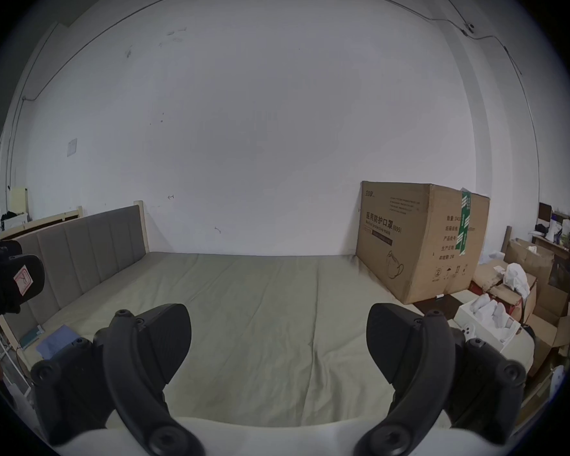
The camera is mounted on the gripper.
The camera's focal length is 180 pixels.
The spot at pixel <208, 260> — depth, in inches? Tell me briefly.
The distance between the lens and the spot at pixel <208, 260> is 40.9 inches.
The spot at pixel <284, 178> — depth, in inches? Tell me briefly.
The distance between the lens and the spot at pixel <284, 178> is 42.4 inches.
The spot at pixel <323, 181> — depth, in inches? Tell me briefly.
The distance between the lens and the spot at pixel <323, 181> is 43.0 inches.
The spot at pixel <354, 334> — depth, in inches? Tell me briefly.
The distance between the lens and the spot at pixel <354, 334> is 19.6 inches.
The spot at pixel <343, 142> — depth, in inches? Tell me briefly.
The distance between the lens and the spot at pixel <343, 142> is 40.8 inches.
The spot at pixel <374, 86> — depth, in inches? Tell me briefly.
The distance between the lens and the spot at pixel <374, 86> is 36.5 inches.
